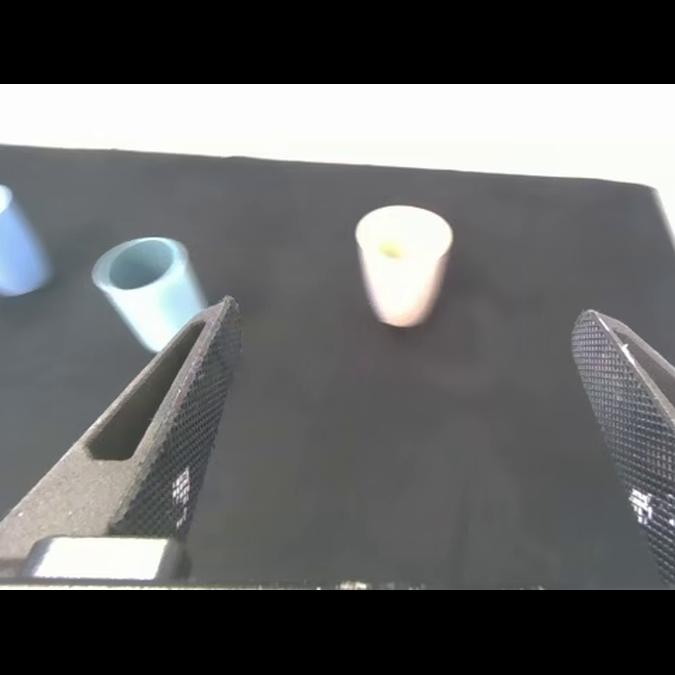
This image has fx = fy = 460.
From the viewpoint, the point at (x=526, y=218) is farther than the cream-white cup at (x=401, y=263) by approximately 19 cm.
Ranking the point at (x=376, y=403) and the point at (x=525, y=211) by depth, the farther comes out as the point at (x=525, y=211).
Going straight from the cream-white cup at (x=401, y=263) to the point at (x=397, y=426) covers 14 cm.
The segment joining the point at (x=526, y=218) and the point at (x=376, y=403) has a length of 34 cm.
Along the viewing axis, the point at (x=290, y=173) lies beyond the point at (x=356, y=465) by 29 cm.
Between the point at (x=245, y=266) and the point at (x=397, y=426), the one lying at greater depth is the point at (x=245, y=266).
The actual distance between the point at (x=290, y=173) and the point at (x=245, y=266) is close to 20 cm.
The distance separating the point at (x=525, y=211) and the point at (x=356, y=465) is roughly 42 cm.
